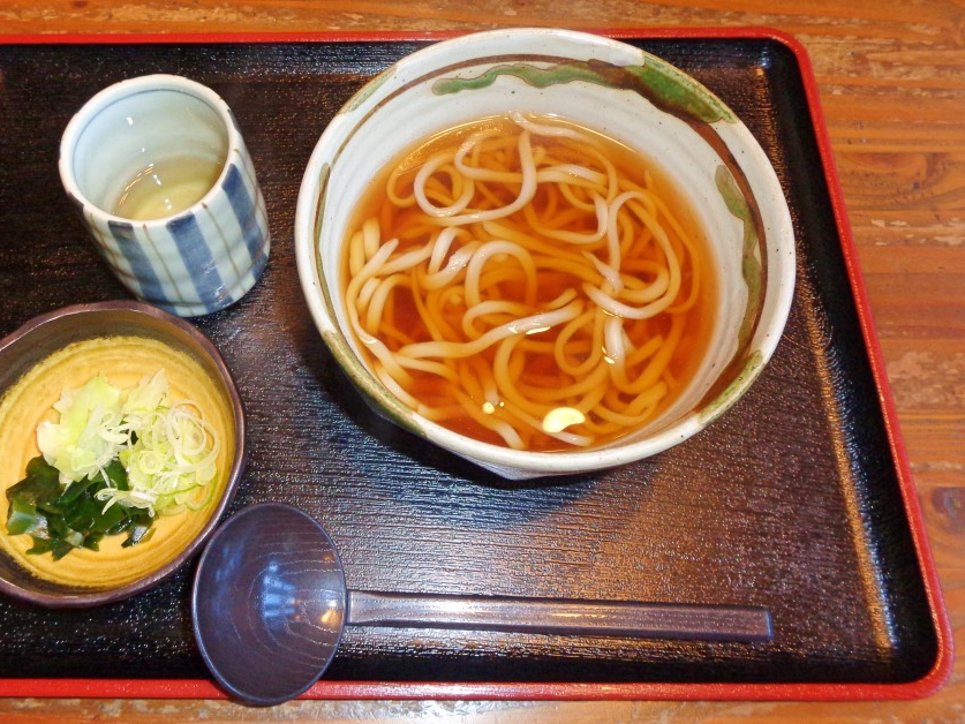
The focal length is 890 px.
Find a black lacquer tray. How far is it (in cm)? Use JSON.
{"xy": [363, 476], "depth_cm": 35.0}
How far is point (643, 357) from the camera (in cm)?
33.4
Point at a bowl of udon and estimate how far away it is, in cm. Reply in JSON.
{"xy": [542, 251], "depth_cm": 35.5}
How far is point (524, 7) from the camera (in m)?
0.465
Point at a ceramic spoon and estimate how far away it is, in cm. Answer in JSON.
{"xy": [311, 608], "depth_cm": 32.1}
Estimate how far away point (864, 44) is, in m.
0.454
